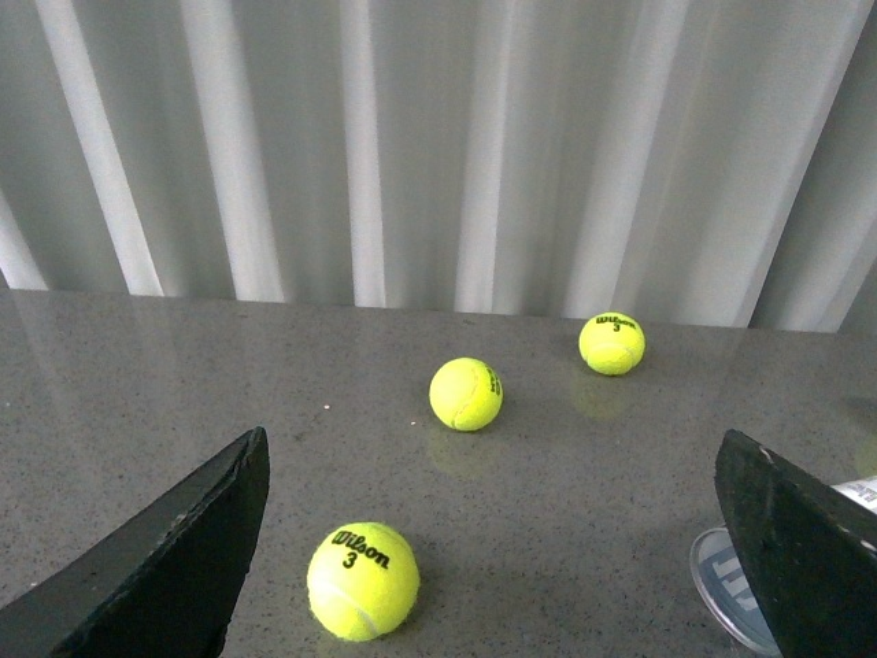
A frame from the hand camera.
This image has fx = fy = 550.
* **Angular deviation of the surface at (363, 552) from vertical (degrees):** 84°
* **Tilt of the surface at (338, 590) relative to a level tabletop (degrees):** 46°
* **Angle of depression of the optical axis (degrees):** 30°
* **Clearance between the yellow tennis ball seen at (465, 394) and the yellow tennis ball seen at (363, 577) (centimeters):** 15.2 centimeters
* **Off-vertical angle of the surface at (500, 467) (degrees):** 90°
